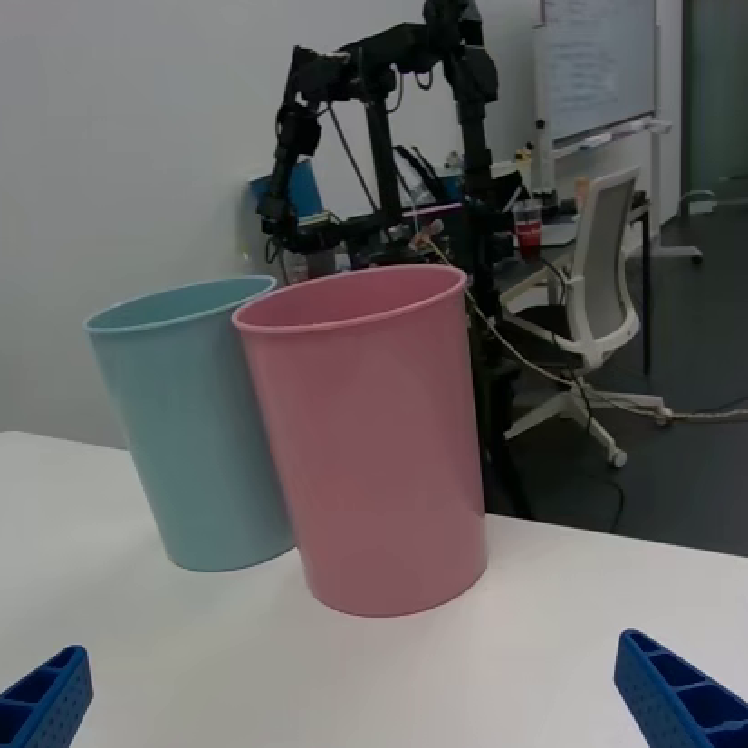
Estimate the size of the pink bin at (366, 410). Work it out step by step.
True size ≈ 26.6 cm
Edge pixels: (347, 274), (375, 615)
Size in the image = sqrt((375 - 347)^2 + (615 - 274)^2) = 342 px
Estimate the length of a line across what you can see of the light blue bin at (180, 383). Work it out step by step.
True size ≈ 26.1 cm
Edge pixels: (180, 288), (197, 569)
Size in the image = sqrt((197 - 180)^2 + (569 - 288)^2) = 282 px
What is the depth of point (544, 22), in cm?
297.0
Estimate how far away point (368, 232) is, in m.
1.35
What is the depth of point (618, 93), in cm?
376.3
